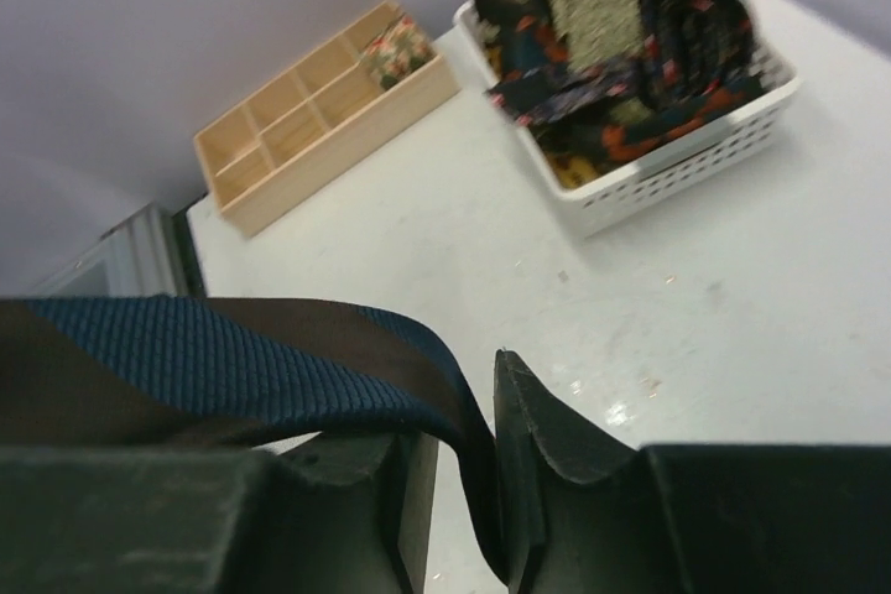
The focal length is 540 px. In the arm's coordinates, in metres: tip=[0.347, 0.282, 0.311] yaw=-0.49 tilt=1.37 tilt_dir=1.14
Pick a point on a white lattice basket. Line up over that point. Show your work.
White lattice basket: pixel (595, 204)
Where the gripper would land: (597, 498)
Gap right in the image: about 0.029 m
Gap up in the image: about 0.223 m
Image right, in the arm's axes = (cos(yaw), sin(yaw)) = (cos(-0.49), sin(-0.49)) = (0.882, -0.471)
Image up, in the arm's axes = (-sin(yaw), cos(yaw)) = (0.471, 0.882)
Move = gap right * image right + gap up * image up = 0.029 * (0.882, -0.471) + 0.223 * (0.471, 0.882) = (0.131, 0.183) m
Goal = tip + move = (0.347, 0.282) + (0.131, 0.183) = (0.478, 0.465) m
Distance to move = sqrt(0.131^2 + 0.183^2) = 0.225 m
Lined up before the move (within 0.02 m)? 0.225 >= 0.02, so no
